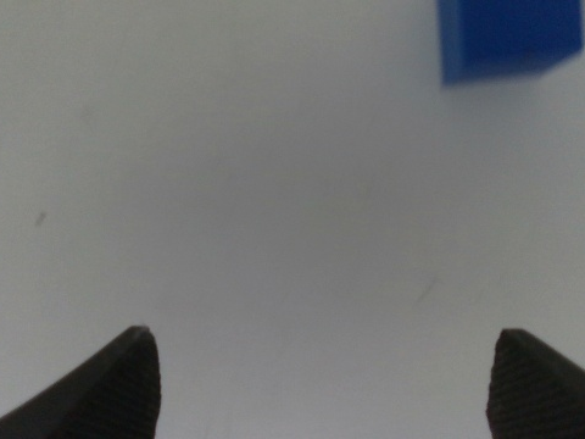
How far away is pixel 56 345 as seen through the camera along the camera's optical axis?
315 millimetres

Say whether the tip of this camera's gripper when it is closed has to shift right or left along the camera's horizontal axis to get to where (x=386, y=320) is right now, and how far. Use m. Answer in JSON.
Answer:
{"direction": "right", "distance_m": 0.044}

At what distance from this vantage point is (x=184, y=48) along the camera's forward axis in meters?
0.295

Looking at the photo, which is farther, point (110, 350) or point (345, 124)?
point (345, 124)

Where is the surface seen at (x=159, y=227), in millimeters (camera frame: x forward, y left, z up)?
(304, 74, -4)

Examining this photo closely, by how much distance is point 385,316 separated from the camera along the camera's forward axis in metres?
0.300

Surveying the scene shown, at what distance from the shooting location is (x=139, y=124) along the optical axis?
30.0cm

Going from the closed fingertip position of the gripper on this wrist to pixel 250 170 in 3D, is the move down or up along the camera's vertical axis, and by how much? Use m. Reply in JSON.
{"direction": "up", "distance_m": 0.058}

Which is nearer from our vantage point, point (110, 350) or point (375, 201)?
point (110, 350)

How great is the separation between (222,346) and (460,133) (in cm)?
17.3

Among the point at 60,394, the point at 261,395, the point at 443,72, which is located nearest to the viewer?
the point at 60,394

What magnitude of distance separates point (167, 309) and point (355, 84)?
16.0cm

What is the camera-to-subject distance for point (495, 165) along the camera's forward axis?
0.289m

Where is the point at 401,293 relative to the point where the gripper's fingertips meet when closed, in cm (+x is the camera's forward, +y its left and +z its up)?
(18.0, -5.2, -0.9)

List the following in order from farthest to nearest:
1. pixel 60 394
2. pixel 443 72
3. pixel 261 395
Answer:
pixel 261 395
pixel 443 72
pixel 60 394

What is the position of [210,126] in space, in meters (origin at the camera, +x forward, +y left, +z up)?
(0.298, 0.044, 0.050)

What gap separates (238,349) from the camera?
1.011 ft

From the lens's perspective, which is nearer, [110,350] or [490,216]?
[110,350]

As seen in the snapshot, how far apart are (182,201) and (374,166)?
106mm

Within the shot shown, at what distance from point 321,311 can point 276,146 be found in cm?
9.3

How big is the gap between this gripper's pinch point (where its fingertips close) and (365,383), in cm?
19.9

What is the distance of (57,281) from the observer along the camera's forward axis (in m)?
0.312

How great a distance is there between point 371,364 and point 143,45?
0.212 m

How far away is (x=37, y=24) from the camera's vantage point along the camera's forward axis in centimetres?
29.9

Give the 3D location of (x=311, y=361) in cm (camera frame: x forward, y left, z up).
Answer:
(30.6, -1.0, -7.9)

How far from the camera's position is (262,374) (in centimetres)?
30.9

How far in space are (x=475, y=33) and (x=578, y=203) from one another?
4.53 inches
